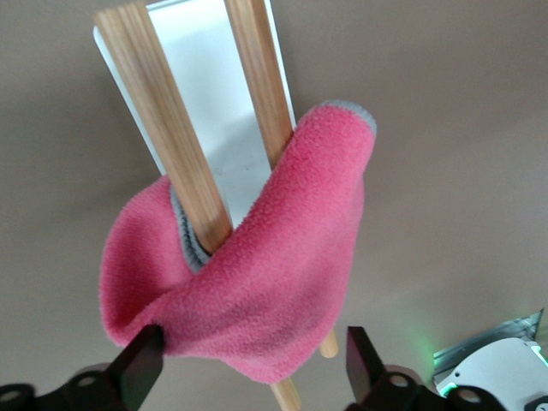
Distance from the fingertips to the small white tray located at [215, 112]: 152mm.
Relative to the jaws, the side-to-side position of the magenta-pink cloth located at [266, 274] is 6mm right.
